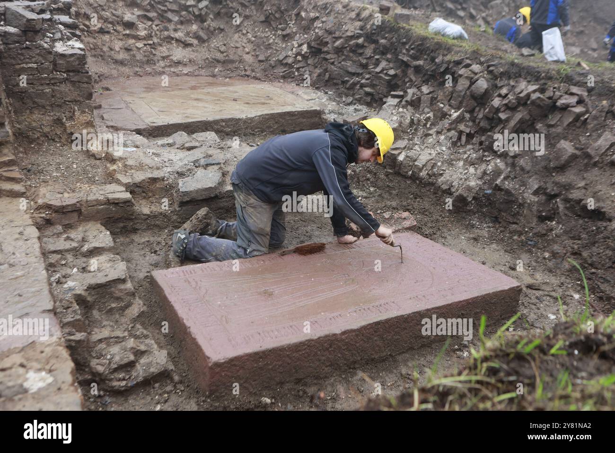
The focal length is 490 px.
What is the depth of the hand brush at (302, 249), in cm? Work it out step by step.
Edge pixels: (279, 253), (325, 246)
Actual size across the view ≈ 37.5 cm
Size in pixels = sqrt((325 - 279)^2 + (253 - 246)^2) = 47 px
Depth = focal length * actual size / size in pixels = 490 * 37.5 / 47 = 391.0 cm
